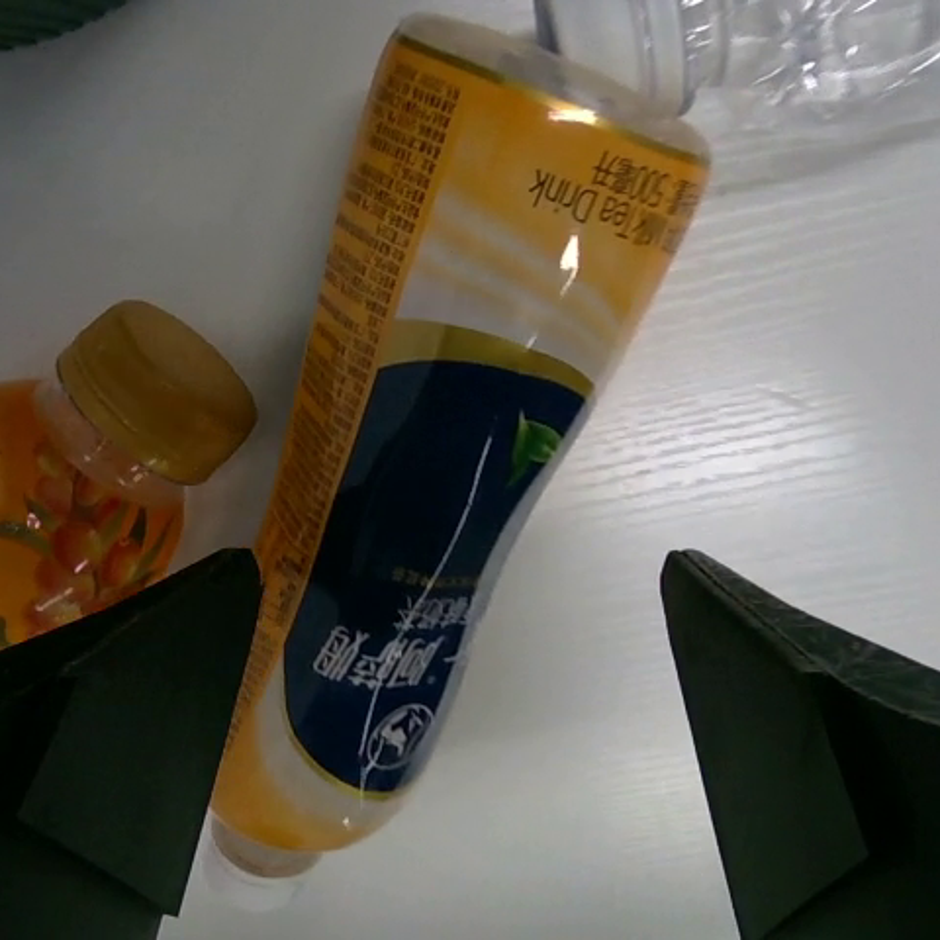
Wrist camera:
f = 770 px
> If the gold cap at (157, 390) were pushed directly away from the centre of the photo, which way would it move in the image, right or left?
left
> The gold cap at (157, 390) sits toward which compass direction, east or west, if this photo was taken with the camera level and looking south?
east
